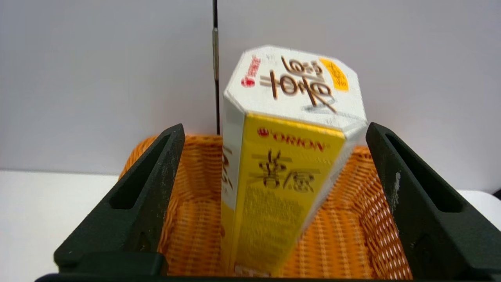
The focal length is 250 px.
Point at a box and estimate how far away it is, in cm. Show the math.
Pixel: (282, 176)
Edges: (222, 158), (343, 166)
Size in the image = sqrt((343 - 222)^2 + (166 - 158)^2) = 121 px
Physical size: about 5.9 cm
Depth = focal length * physical size / size in the image = 250 * 5.9 / 121 = 12.2 cm
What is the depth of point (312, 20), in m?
0.21
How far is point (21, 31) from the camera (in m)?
0.21
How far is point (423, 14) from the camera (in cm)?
20.8
